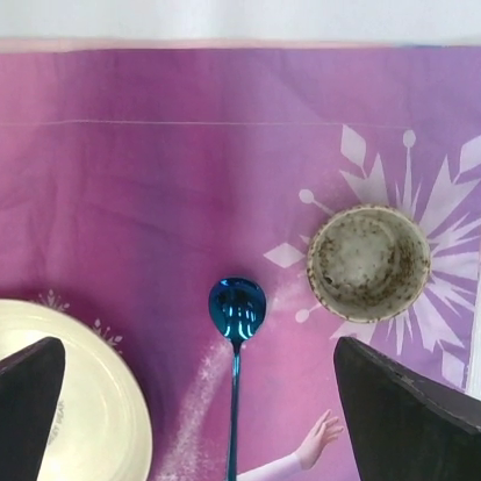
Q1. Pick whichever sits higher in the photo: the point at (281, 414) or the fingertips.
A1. the fingertips

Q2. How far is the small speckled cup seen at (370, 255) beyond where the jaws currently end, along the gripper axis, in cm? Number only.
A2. 12.7

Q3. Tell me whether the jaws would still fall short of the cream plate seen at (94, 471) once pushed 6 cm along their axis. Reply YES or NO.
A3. NO

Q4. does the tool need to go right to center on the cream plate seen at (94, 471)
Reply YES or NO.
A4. NO

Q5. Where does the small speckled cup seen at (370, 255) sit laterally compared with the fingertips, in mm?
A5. right by 111

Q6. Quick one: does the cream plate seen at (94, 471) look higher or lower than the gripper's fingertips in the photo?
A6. lower

